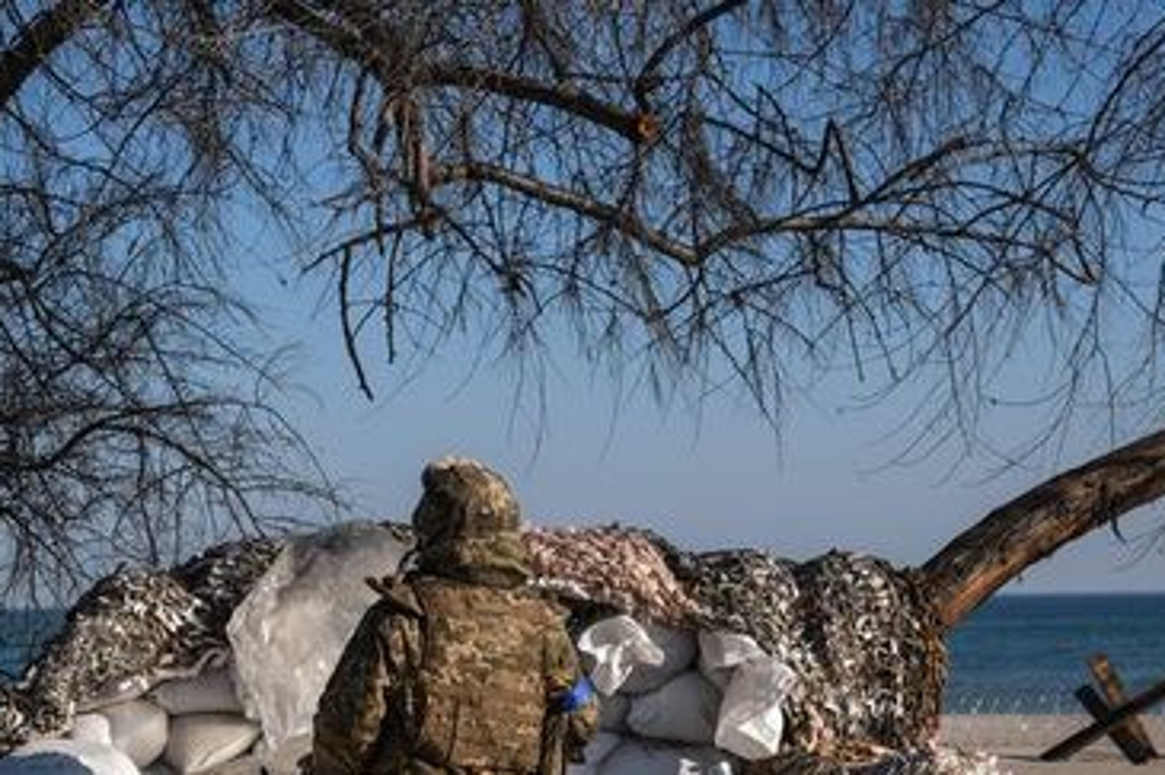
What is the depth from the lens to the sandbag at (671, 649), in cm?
723.4
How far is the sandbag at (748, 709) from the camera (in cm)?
705.9
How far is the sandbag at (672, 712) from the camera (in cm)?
724.2
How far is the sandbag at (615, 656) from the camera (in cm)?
721.1
